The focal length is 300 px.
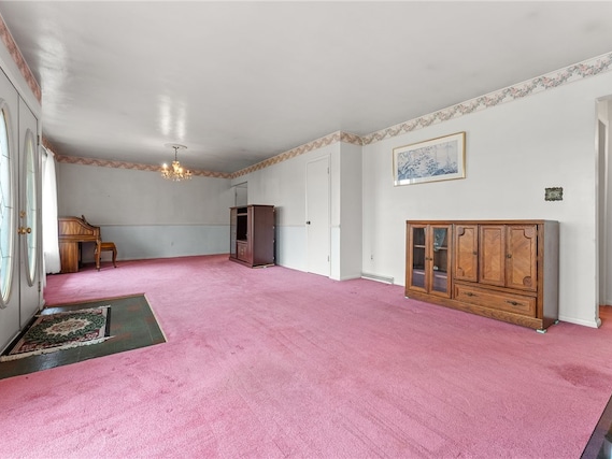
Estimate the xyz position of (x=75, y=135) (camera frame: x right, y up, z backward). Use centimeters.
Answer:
(-423, 172, -546)

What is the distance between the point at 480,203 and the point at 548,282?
1180 millimetres

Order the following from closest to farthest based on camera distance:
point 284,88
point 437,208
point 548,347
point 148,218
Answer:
point 548,347 → point 284,88 → point 437,208 → point 148,218

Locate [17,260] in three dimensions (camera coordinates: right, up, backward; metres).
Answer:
(-2.58, -0.28, -2.66)

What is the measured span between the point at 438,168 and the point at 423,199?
19.2 inches

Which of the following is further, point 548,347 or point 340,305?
point 340,305

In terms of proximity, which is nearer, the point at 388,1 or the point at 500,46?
the point at 388,1

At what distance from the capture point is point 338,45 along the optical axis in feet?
8.59

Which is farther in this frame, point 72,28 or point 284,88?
point 284,88

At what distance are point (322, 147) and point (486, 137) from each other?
2.75 m

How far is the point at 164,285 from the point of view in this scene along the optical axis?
4742 mm

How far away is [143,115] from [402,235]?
14.2ft

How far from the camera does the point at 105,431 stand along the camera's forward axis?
4.71 feet

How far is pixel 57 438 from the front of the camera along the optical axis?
54.9 inches

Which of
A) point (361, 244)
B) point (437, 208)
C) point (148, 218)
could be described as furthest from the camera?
point (148, 218)

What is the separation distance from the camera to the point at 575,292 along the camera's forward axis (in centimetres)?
299

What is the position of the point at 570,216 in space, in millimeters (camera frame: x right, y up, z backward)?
(2695, 131, -3004)

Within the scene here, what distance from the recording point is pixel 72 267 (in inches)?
238

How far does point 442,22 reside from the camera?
2300 mm

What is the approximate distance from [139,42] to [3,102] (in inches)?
44.6

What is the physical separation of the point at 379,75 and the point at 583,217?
2504 millimetres

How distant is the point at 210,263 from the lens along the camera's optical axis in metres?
7.21

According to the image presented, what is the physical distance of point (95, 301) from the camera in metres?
3.81
